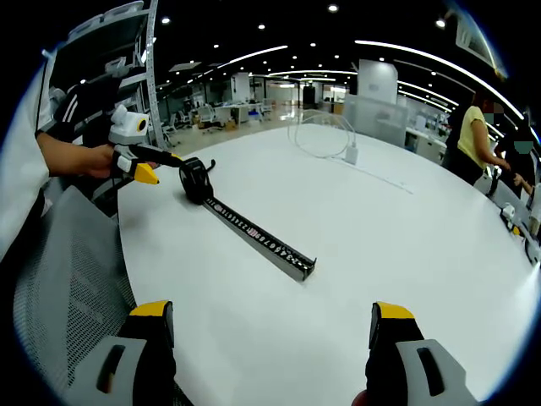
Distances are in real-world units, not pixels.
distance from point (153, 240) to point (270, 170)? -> Best guess: 0.312 m.
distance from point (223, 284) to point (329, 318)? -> Best guess: 0.130 m.
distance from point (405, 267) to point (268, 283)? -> Best guess: 0.198 m.
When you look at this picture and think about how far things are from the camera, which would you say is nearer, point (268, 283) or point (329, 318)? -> Point (329, 318) is closer to the camera.
